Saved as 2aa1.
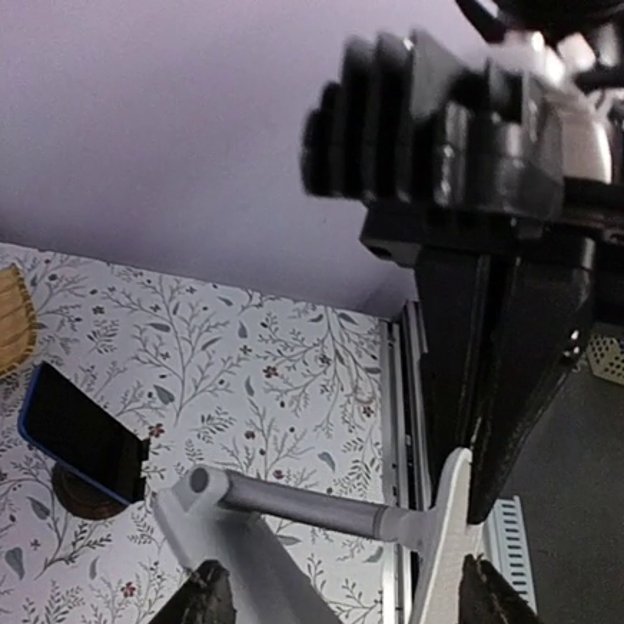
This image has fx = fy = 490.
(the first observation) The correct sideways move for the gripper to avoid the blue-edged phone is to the right.
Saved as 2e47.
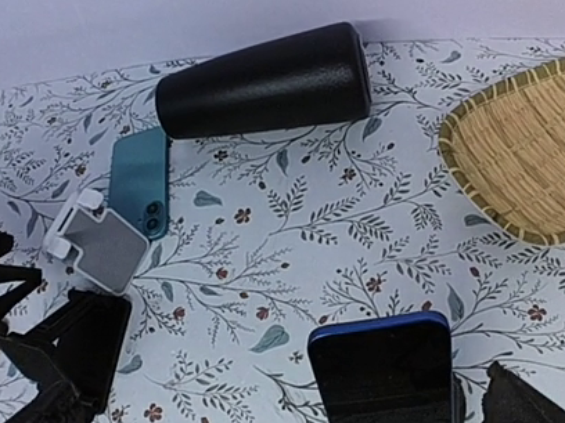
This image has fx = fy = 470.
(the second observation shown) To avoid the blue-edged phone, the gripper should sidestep left.
